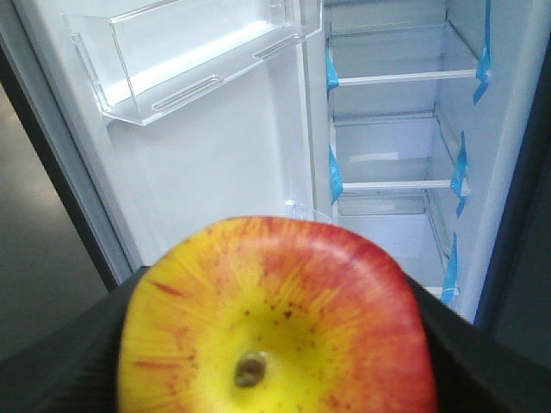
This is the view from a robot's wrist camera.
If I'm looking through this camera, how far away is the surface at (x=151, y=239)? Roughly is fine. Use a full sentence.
The estimated depth of the surface at (x=151, y=239) from the camera is 0.47 metres.
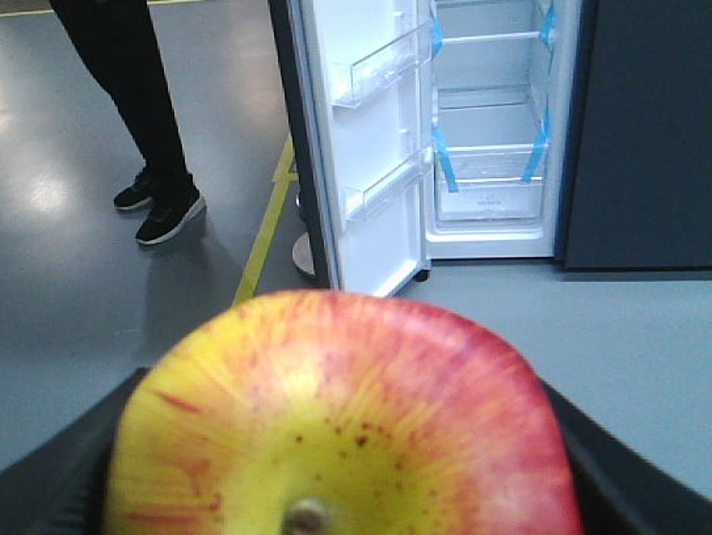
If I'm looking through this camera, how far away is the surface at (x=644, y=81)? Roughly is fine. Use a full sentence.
The estimated depth of the surface at (x=644, y=81) from the camera is 1.43 metres.
